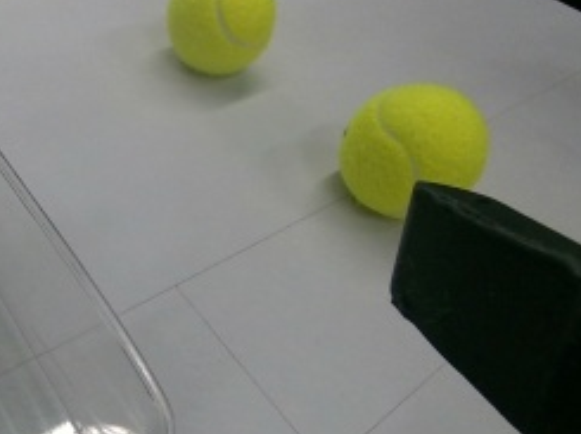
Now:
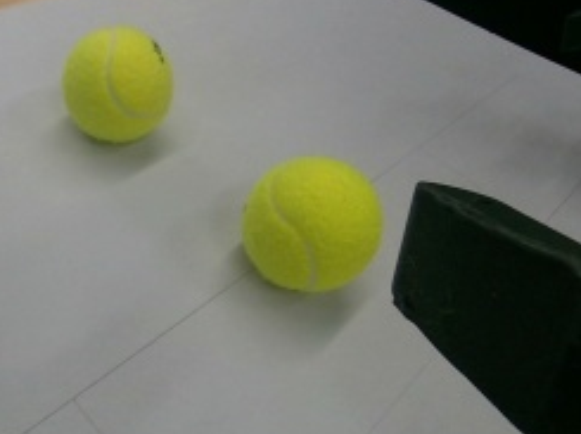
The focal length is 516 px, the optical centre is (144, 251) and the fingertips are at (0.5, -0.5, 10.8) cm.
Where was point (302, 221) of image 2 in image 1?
[410, 138]
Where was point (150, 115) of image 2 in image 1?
[253, 44]
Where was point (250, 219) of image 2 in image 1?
[352, 140]
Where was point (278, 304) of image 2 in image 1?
[371, 230]
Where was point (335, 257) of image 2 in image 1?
[440, 175]
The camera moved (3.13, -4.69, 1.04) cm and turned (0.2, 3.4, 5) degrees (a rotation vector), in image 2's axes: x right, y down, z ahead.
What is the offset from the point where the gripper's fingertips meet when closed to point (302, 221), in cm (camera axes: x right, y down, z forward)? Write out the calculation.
In image 1: (410, 138)
Lens distortion: small
Corrected for the turn = (410, 138) rotated by (-0.2, -3.4, -5) degrees = (362, 122)
Disparity in y = 122 - 221 = -99 px
Pixels from centre = 122 - 251 = -129 px
Depth = (focal length * move down - pixels from centre * move ahead) / disparity = (516 * (-4.69) - (-129) * 1.04) / (-99) = (-2420.04 - (-134.16)) / (-99) = -2285.88 / (-99) = 23.1 cm
Right of the camera = (x - centre x) * depth / focal length = (302 - 144) * 23.1 / 516 = 7.1 cm
Down from the camera = (y - centre y) * depth / focal length = (221 - 251) * 23.1 / 516 = -1.3 cm
From the fingertips = (right, down, depth) - fingertips = (7.1, -1.3, 23.1) - (0.5, -0.5, 10.8) = (6.6, -0.8, 12.3) cm
Between the fingers? no
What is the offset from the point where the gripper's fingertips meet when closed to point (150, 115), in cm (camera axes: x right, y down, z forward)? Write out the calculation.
In image 1: (253, 44)
Lens distortion: small
Corrected for the turn = (253, 44) rotated by (-0.2, -3.4, -5) degrees = (203, 41)
Disparity in y = 41 - 115 = -74 px
Pixels from centre = 41 - 251 = -210 px
Depth = (focal length * move down - pixels from centre * move ahead) / disparity = (516 * (-4.69) - (-210) * 1.04) / (-74) = (-2420.04 - (-218.4)) / (-74) = -2201.64 / (-74) = 29.8 cm
Right of the camera = (x - centre x) * depth / focal length = (150 - 144) * 29.8 / 516 = 0.3 cm
Down from the camera = (y - centre y) * depth / focal length = (115 - 251) * 29.8 / 516 = -7.9 cm
From the fingertips = (right, down, depth) - fingertips = (0.3, -7.9, 29.8) - (0.5, -0.5, 10.8) = (-0.2, -7.4, 19.0) cm
Between the fingers? no
